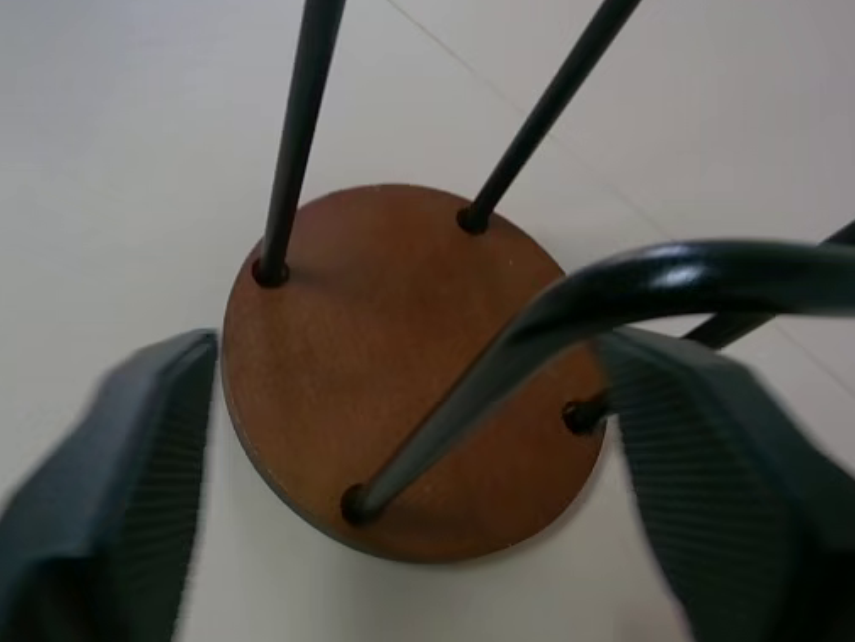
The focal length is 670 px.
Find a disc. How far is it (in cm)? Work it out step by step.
Position in the image: (339, 358)
Edge pixels: (337, 193), (478, 556)
Apparent span = sqrt((478 - 337)^2 + (556 - 193)^2) = 389 px
Real span: about 10.7 cm
Distance from the camera = focal length * real span / apparent span = 670 * 10.7 / 389 = 18.4 cm
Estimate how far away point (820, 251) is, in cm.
5.7
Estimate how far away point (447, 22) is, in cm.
26.3
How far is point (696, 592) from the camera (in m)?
0.07
